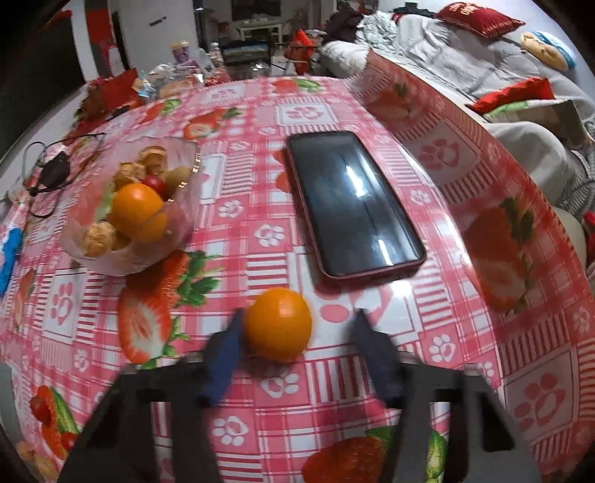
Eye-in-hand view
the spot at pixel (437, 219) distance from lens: 16.1 centimetres.
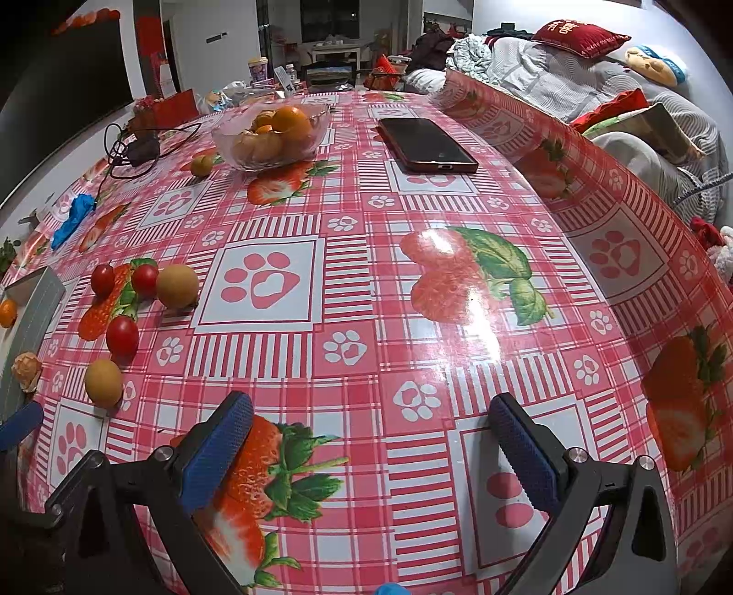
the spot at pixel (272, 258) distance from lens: 16.2 centimetres.
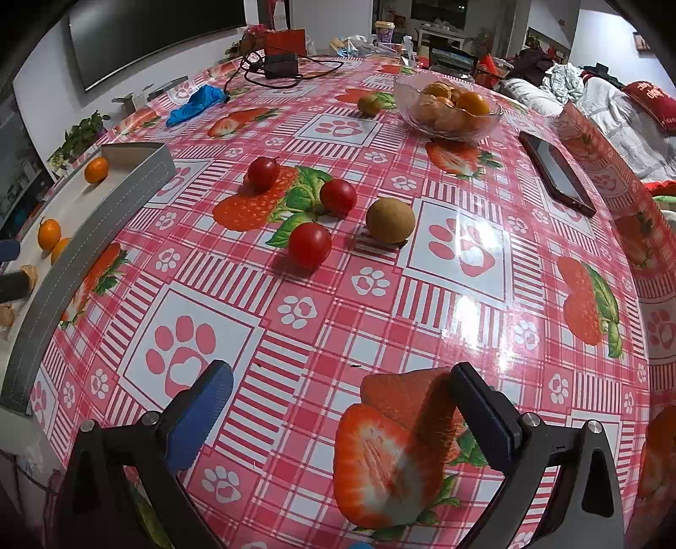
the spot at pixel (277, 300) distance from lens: 12.9 centimetres.
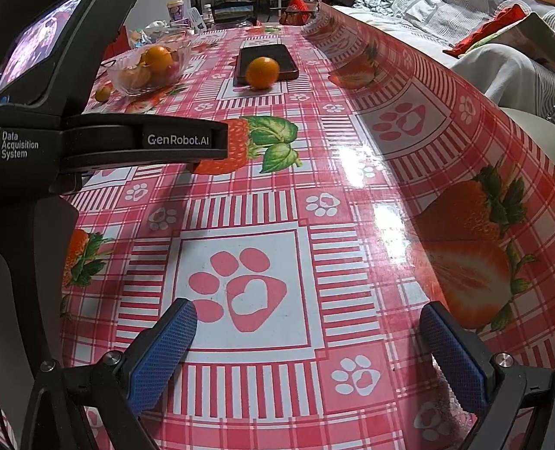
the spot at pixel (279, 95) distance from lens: 24.9 centimetres.
